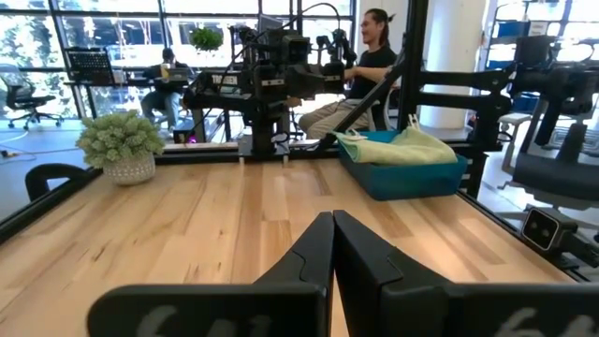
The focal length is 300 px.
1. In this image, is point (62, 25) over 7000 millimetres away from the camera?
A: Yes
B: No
B
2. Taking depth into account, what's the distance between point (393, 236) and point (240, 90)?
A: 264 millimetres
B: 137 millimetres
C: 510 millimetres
C
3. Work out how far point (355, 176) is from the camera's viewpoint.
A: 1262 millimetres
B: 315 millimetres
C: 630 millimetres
C
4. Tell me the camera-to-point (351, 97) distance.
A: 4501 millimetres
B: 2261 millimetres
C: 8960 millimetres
B
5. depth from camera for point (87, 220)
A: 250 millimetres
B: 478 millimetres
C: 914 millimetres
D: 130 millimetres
B
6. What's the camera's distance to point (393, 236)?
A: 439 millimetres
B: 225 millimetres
A
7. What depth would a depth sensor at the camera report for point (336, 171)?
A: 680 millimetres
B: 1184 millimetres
A
